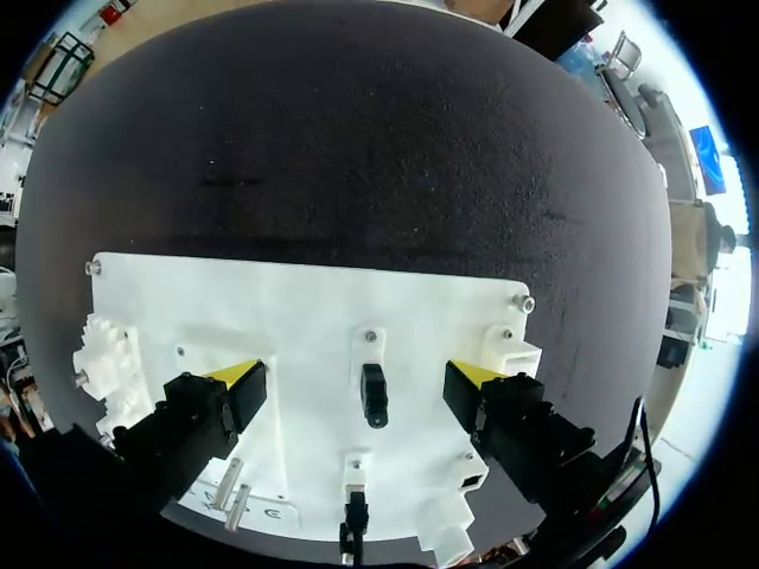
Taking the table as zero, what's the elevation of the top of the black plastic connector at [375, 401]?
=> About 0.052 m
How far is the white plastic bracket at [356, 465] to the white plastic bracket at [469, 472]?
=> About 0.075 m
